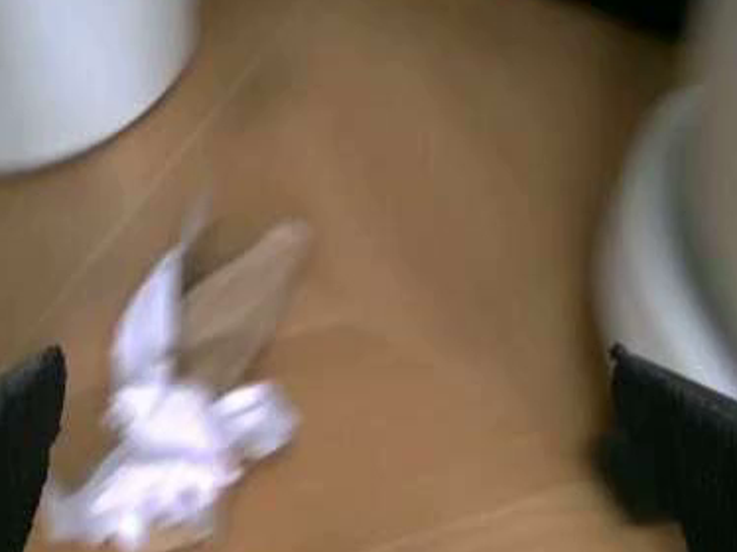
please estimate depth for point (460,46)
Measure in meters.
0.689 m
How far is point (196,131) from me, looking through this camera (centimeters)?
58.1 cm
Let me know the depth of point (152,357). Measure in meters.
0.386 m
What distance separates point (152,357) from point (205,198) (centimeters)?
17.3 cm
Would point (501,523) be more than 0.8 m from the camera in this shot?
No
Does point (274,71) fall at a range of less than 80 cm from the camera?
Yes
